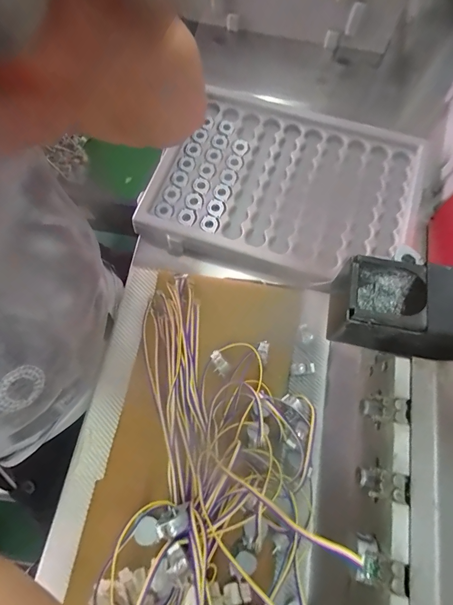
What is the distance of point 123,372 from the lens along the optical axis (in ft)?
1.297

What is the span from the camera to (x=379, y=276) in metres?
0.262

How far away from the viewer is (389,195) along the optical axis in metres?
0.507

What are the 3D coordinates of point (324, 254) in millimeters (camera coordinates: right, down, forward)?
(142, -70, 473)

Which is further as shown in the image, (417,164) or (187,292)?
(417,164)

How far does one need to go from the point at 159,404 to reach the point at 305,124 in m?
0.493

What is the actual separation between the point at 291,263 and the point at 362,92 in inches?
18.91

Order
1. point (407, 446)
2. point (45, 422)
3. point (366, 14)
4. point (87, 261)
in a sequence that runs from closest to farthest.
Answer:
1. point (407, 446)
2. point (87, 261)
3. point (45, 422)
4. point (366, 14)

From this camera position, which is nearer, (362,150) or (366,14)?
(362,150)

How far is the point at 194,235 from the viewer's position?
471mm

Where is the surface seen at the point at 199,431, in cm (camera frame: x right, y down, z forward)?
(-3.0, 14.2, 35.9)

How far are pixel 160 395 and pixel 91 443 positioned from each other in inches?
3.56

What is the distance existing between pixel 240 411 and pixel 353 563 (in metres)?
0.178

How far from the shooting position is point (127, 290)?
42.8 centimetres

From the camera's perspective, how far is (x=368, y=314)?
22.3 centimetres

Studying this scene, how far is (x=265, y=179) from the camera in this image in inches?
20.45

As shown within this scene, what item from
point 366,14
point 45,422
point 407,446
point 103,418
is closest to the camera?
point 407,446

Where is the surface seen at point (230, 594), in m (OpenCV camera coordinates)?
(0.004, 0.274, 0.306)

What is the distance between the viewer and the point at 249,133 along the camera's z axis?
545mm

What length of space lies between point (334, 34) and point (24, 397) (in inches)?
30.08

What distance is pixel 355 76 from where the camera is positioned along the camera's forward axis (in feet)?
2.192

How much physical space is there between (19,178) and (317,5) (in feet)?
2.293

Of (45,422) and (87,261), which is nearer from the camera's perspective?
(87,261)
